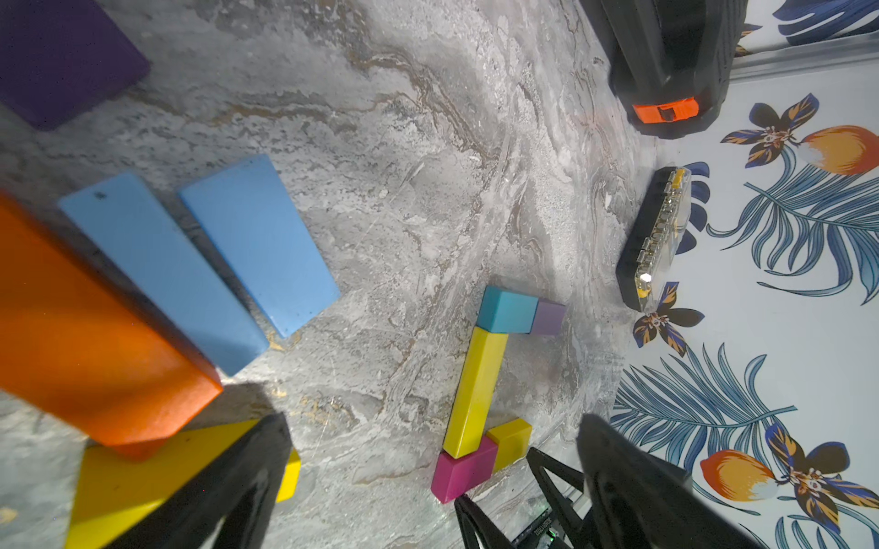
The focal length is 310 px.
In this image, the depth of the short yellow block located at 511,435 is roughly 27.7 centimeters.
